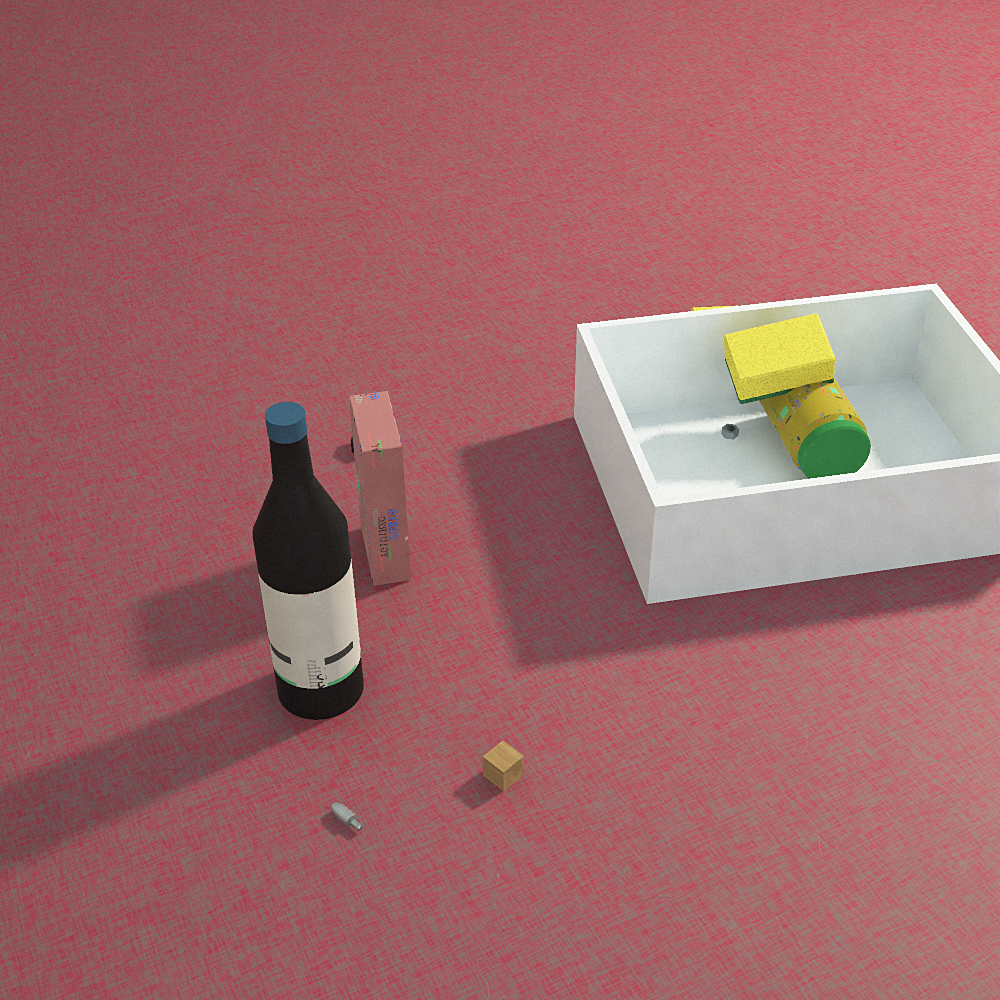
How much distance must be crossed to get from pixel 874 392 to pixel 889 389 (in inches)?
0.74

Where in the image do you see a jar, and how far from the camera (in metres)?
(819, 429), 1.411 metres

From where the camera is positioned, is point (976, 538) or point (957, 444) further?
point (957, 444)

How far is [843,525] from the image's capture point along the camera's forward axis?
131.1 cm

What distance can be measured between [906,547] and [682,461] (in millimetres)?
255

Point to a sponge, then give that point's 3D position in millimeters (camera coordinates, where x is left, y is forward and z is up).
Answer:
(778, 358), at (-284, 1441, 144)

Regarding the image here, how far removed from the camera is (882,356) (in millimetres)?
1570

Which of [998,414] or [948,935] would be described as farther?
[998,414]

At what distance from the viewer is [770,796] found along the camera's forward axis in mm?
1155

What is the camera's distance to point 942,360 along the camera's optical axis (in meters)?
1.52

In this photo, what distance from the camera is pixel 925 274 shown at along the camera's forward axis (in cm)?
177.5

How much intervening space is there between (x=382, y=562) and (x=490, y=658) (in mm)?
144

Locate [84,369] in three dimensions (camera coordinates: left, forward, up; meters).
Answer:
(0.479, 1.629, 0.150)

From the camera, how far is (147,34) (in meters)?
2.38

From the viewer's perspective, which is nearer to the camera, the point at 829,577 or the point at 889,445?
the point at 829,577

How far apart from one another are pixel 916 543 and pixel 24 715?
0.83 m

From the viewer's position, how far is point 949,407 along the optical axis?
1.52 metres

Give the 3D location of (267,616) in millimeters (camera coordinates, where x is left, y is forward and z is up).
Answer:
(192, 1166, -96)

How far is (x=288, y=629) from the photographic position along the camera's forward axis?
1.15 m
